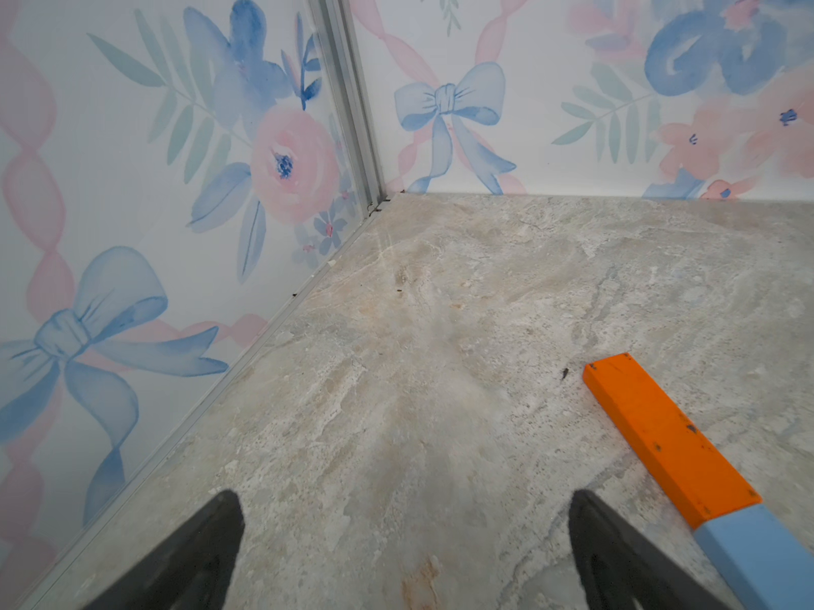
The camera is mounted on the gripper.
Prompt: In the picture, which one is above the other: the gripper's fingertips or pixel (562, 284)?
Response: Pixel (562, 284).

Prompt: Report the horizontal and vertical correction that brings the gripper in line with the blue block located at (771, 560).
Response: 0.146m right, 0.057m down.

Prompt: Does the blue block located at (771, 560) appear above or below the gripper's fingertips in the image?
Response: Below.

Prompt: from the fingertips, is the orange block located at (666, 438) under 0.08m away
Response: No.

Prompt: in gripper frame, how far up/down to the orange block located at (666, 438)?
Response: 0.047m down.

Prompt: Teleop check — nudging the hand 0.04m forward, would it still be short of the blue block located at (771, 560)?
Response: No.

